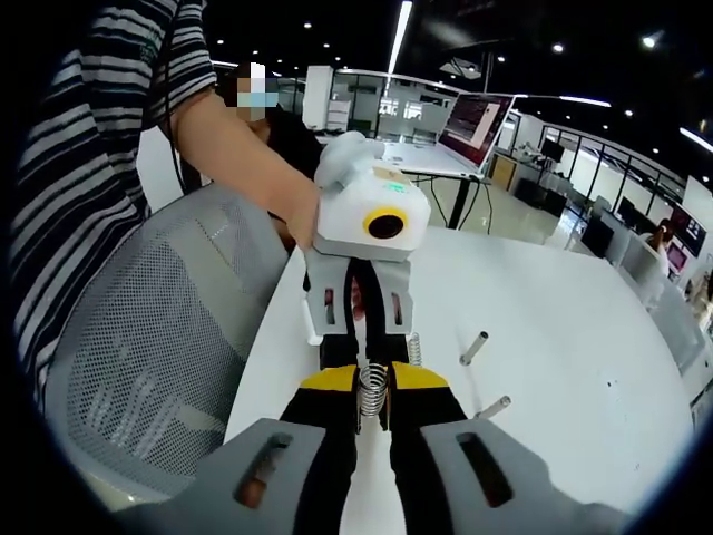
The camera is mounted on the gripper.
Need the closer of the spot at pixel 347,382 and the spring at 373,392 to the camera.
the spot at pixel 347,382
Tell me the distance between the camera and the spot at pixel 345,140. I need it in millimetres.
139 mm
Which is nearer to us in this shot, the spot at pixel 416,246 or the spot at pixel 494,271?
the spot at pixel 416,246
does the spot at pixel 212,360 exceed 100 mm in distance from the camera
(Y/N)
Y
Please tell me the depth of the spot at pixel 377,112 as seen from the camera. I need it in millimetres.
4332 mm
